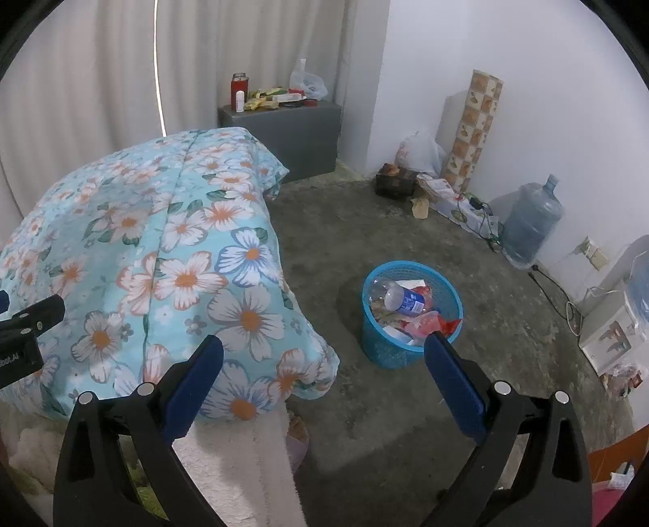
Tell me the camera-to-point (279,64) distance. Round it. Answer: Point (279,64) sits about 40 inches away.
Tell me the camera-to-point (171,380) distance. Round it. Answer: Point (171,380) sits about 3 inches away.
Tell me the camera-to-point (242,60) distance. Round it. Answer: Point (242,60) sits about 36 inches away.
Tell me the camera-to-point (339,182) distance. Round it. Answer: Point (339,182) sits about 51 inches away.
